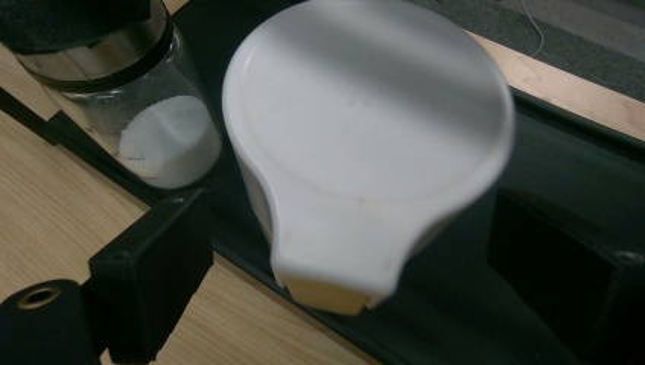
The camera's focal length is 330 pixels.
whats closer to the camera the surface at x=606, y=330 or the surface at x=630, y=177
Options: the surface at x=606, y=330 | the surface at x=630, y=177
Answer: the surface at x=606, y=330
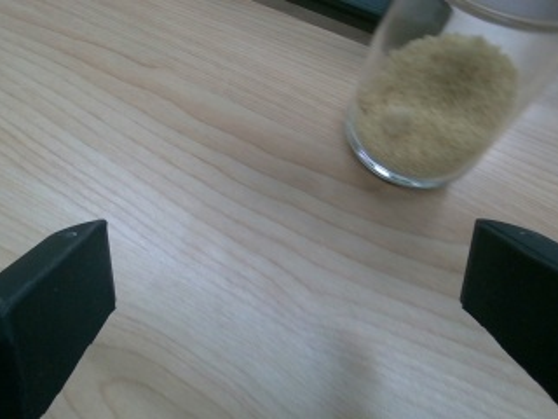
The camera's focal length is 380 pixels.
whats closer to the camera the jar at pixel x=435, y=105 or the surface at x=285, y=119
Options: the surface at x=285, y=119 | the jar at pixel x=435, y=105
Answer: the jar at pixel x=435, y=105
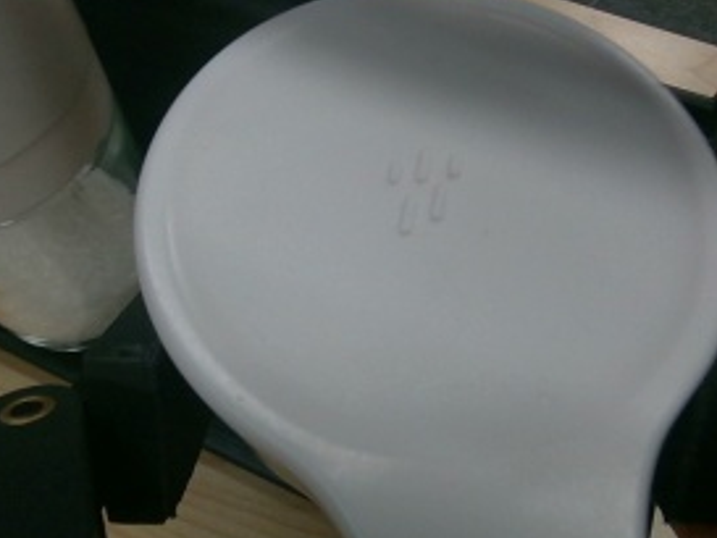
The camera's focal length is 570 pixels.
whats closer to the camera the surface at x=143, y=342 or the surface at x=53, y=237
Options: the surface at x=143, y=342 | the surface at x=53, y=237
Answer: the surface at x=143, y=342
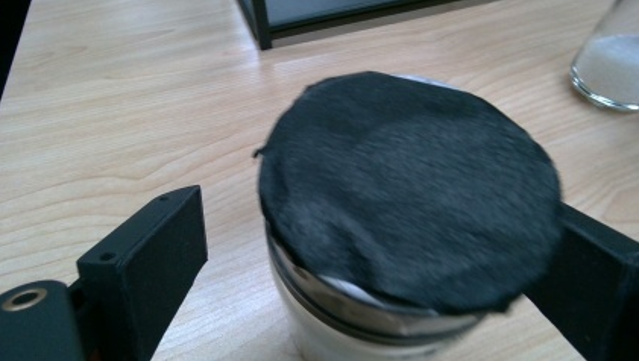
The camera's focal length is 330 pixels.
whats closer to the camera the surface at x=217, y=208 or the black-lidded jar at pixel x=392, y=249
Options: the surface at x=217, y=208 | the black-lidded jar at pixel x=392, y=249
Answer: the black-lidded jar at pixel x=392, y=249
